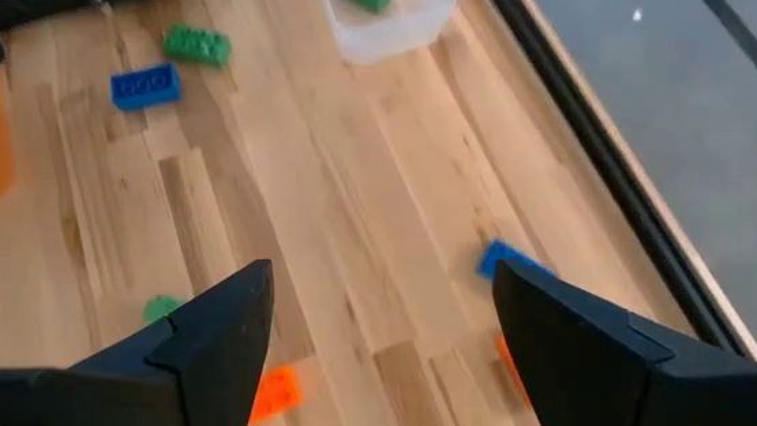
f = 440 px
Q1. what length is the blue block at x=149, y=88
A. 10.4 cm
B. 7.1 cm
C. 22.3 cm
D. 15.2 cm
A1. B

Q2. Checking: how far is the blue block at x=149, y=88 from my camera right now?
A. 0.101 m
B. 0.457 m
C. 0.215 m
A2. B

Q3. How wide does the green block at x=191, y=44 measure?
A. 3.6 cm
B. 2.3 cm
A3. A

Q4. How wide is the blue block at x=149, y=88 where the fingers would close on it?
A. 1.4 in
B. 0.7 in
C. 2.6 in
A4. A

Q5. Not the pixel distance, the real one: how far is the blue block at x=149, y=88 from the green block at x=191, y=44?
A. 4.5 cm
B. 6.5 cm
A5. B

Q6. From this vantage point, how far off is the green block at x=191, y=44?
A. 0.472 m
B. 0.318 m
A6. A

